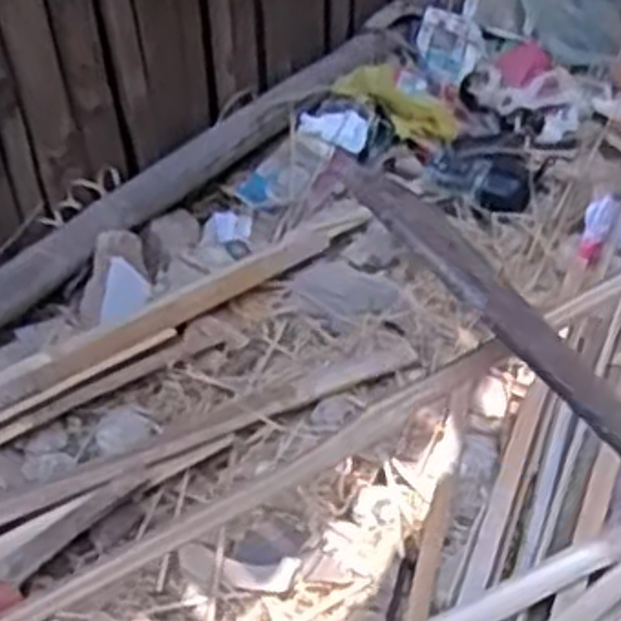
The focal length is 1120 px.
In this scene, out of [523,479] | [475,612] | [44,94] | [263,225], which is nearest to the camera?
[475,612]

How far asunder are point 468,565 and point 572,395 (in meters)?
0.587

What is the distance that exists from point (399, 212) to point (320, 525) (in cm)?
62.6

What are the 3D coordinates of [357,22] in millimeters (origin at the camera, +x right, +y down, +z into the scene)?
(58, -341, 1379)

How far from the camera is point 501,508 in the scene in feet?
2.994

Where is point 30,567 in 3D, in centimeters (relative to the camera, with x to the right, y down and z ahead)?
(-20.8, 19.1, 83.3)

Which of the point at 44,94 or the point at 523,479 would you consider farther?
the point at 44,94

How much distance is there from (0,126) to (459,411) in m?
0.466

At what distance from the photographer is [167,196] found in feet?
3.721

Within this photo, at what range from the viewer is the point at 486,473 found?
94.3cm

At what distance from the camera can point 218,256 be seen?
1.122m

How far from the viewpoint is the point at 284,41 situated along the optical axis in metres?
1.283

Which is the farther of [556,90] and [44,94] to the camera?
[556,90]

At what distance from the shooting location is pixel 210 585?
0.882 metres

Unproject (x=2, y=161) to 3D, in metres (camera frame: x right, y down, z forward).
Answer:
(-0.267, -0.127, 1.021)

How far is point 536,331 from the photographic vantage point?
32.6 centimetres

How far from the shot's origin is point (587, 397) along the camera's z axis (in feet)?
1.065

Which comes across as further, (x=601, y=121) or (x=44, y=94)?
(x=601, y=121)

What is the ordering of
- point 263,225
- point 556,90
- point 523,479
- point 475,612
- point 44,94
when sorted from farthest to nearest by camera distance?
1. point 556,90
2. point 263,225
3. point 44,94
4. point 523,479
5. point 475,612

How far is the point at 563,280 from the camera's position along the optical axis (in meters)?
1.102

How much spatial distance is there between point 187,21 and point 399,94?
0.270 metres

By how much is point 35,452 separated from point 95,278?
0.615 feet

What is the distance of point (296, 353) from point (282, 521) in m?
0.169
